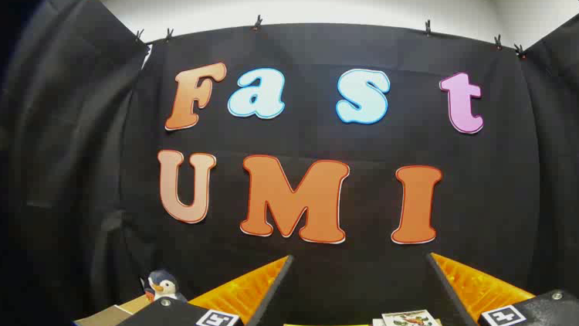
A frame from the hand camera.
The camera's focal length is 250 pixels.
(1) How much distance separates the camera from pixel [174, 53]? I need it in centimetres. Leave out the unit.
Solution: 122.2
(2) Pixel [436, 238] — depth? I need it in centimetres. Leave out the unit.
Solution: 72.0
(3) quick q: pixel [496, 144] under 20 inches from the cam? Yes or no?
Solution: no
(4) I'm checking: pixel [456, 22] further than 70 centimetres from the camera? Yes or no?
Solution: yes
